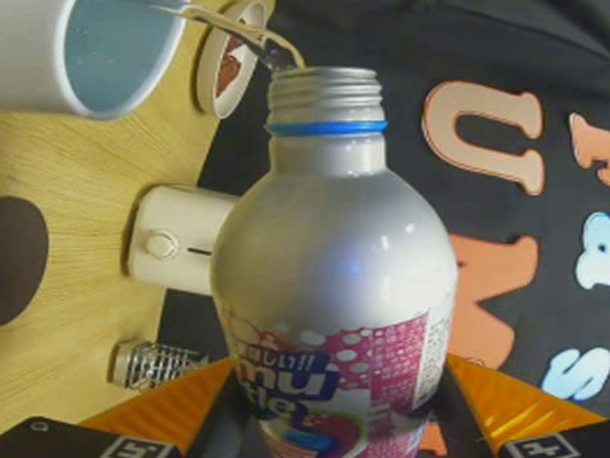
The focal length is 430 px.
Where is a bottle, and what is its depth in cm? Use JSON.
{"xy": [333, 274], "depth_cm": 9.2}
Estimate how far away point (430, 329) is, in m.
0.104
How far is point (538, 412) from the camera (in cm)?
9.3
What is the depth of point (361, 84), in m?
0.098
